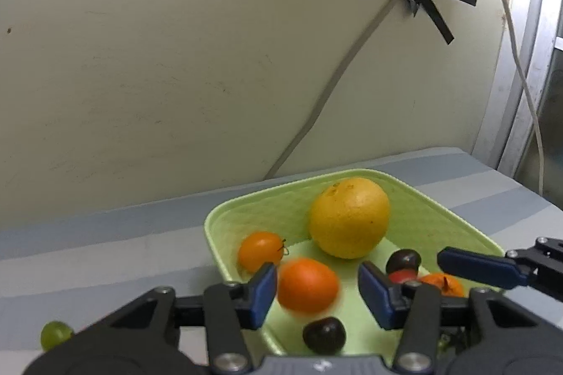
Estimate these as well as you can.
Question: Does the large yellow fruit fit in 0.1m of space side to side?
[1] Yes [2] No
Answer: [1] Yes

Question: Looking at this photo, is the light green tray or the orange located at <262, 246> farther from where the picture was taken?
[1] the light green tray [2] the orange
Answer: [1] the light green tray

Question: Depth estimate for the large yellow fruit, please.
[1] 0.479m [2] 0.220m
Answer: [2] 0.220m

